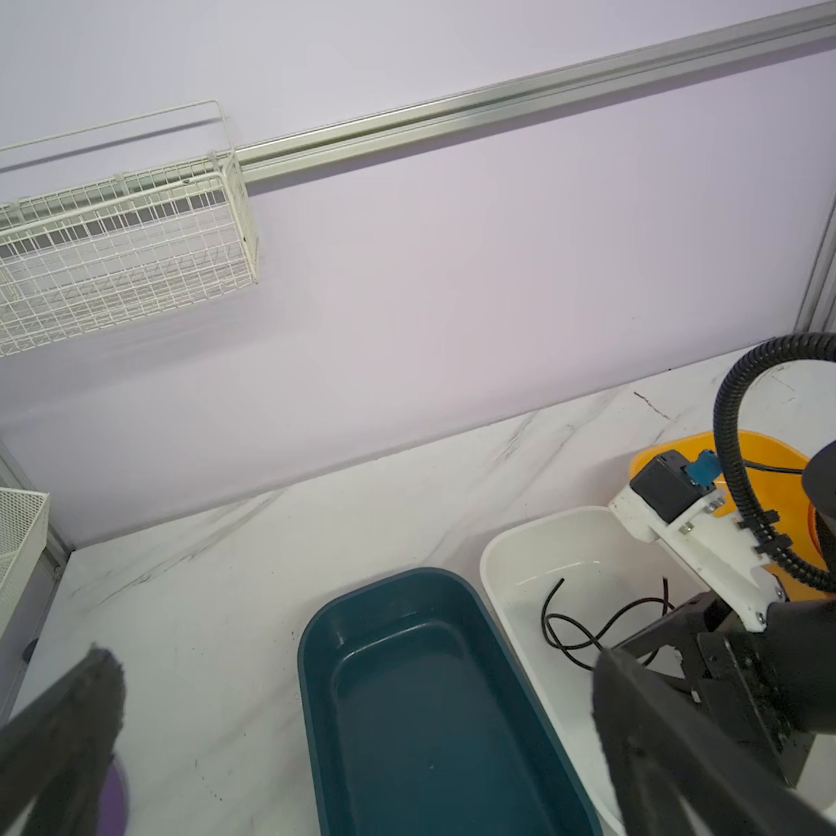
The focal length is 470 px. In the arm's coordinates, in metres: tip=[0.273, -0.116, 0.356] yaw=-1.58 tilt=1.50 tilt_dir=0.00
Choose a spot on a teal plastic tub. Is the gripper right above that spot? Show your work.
Teal plastic tub: at (437, 753)
Where the gripper would land: below the picture
Error right in the picture: about 0.004 m
Error up in the picture: about 0.136 m
Picture right, in the arm's axes = (cos(yaw), sin(yaw)) = (cos(-1.58), sin(-1.58)) = (-0.009, -1.000)
Picture up, in the arm's axes = (-sin(yaw), cos(yaw)) = (1.000, -0.009)
Move = error right * picture right + error up * picture up = 0.004 * (-0.009, -1.000) + 0.136 * (1.000, -0.009) = (0.136, -0.005) m
Target = tip + move = (0.273, -0.116) + (0.136, -0.005) = (0.409, -0.121) m
Length of the move = sqrt(0.136^2 + (-0.005)^2) = 0.136 m
Lined up (within 0.02 m)? 0.136 >= 0.02, so no
